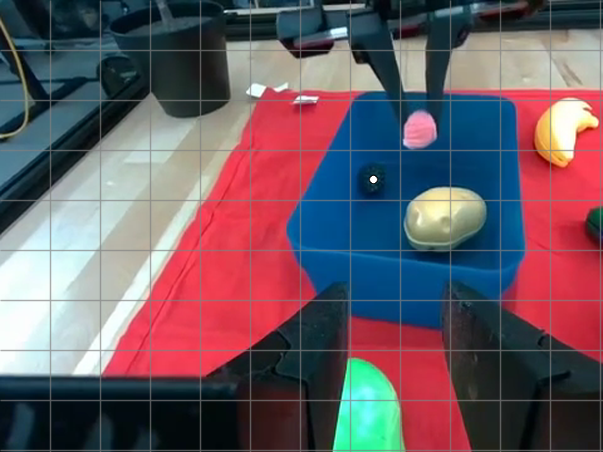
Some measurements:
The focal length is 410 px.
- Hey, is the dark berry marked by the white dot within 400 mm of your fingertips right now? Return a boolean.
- true
